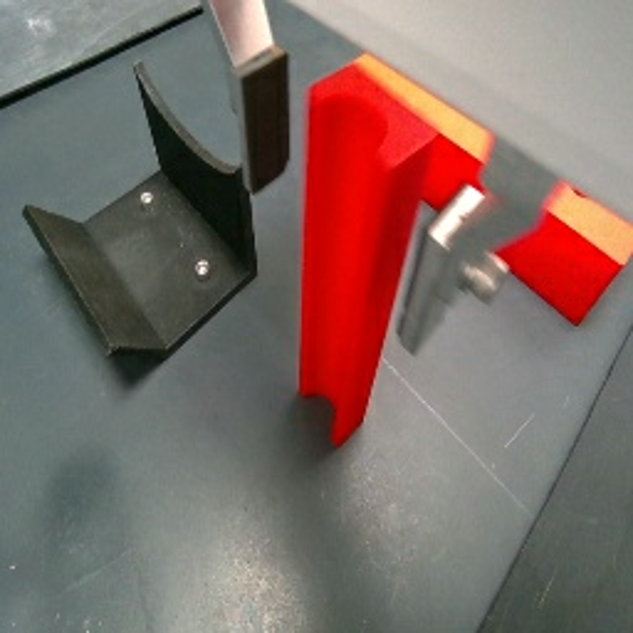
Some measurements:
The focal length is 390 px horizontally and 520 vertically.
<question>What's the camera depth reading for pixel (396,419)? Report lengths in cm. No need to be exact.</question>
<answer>24 cm</answer>
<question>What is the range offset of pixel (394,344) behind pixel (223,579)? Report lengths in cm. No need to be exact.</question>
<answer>6 cm</answer>
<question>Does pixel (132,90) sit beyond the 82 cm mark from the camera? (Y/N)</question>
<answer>N</answer>
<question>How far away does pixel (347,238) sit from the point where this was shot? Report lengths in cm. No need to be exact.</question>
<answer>15 cm</answer>
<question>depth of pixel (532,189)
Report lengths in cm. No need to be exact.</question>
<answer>9 cm</answer>
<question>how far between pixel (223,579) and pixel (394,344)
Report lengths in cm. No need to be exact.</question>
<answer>15 cm</answer>
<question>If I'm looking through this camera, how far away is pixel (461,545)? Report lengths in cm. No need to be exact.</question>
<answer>21 cm</answer>
